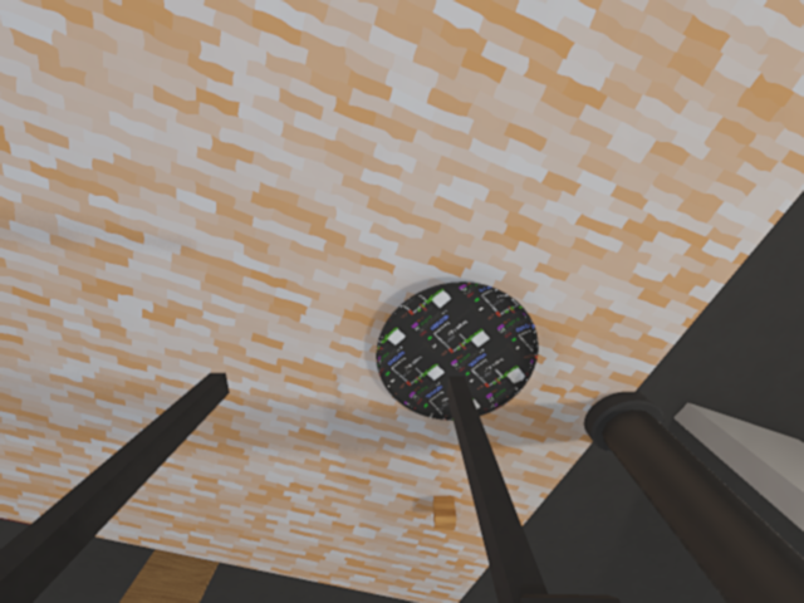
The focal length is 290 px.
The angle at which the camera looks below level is 68°.
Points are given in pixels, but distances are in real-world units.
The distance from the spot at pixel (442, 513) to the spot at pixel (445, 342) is 27.8 centimeters.
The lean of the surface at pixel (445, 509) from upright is 0°.
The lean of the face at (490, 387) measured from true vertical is 88°.
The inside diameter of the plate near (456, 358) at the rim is 18.3 centimeters.
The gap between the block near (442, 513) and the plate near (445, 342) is 16.7 centimeters.
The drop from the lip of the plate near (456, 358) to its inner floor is 1.1 centimeters.
